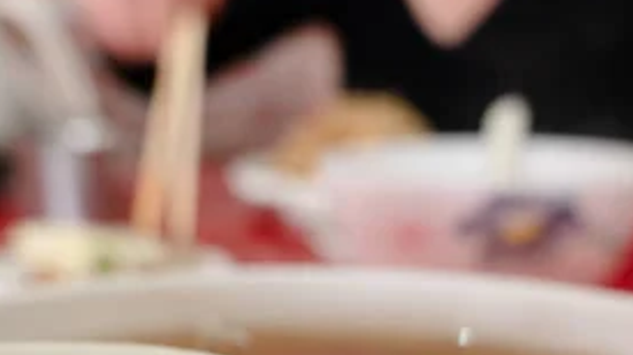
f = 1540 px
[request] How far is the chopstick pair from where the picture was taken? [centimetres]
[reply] 77.6 centimeters
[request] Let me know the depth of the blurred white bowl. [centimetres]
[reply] 64.8 centimeters
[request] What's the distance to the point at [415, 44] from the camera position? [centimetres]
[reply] 123.2 centimeters
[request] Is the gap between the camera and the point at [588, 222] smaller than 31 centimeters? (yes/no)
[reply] No
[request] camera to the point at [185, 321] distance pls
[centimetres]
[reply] 57.8 centimeters
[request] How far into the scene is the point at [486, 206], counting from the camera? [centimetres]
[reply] 64.5 centimeters
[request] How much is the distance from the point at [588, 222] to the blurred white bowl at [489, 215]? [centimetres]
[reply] 4.2 centimeters
